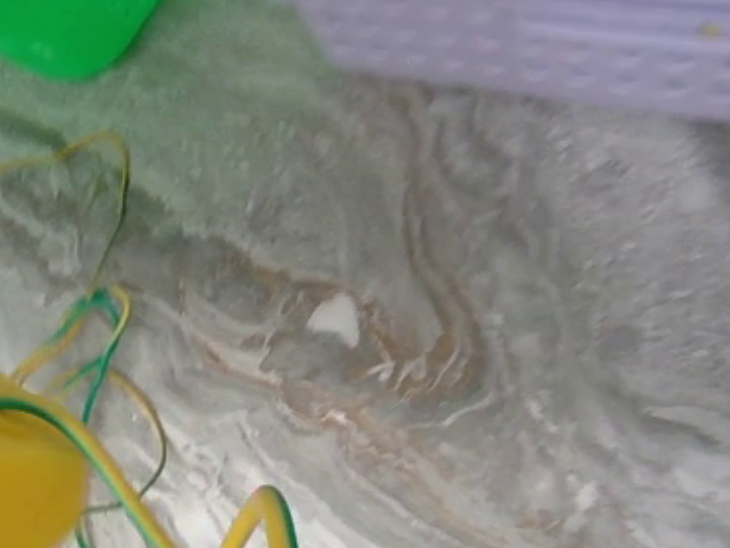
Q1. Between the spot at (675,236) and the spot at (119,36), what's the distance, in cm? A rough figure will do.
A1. Approx. 25cm

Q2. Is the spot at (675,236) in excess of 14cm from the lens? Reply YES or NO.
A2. YES

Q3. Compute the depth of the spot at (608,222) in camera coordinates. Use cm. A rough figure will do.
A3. Approx. 27cm

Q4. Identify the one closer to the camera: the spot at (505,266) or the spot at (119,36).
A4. The spot at (505,266)

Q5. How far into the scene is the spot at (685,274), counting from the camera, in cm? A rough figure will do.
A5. Approx. 26cm

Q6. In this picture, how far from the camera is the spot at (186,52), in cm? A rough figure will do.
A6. Approx. 36cm

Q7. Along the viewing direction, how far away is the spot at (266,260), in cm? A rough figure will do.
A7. Approx. 30cm

